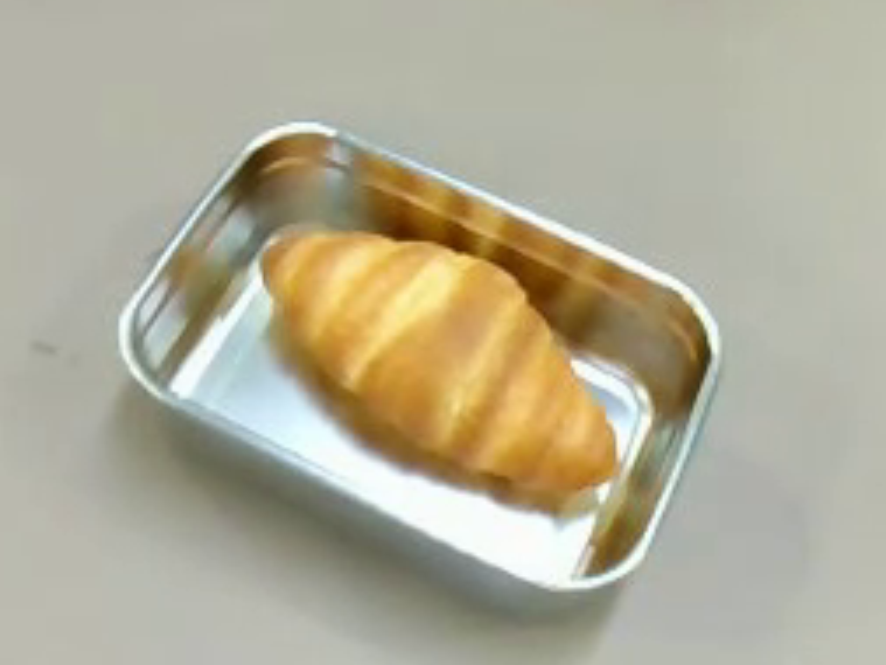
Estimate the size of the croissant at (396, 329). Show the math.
Real size ≈ 14.3 cm
Edge pixels: (263, 263), (611, 436)
Apparent size = √((611 − 263)² + (436 − 263)²) = 389 px
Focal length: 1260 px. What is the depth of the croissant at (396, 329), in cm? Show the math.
Distance from the camera = focal length × real size / apparent size = 1260 × 14.3 / 389 = 46.3 cm
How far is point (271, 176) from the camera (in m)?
0.475
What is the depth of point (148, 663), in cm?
41.3
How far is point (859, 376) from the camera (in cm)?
50.7
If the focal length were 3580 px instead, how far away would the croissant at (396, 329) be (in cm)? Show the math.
Distance from the camera = focal length × real size / apparent size = 3580 × 14.3 / 389 = 131.6 cm
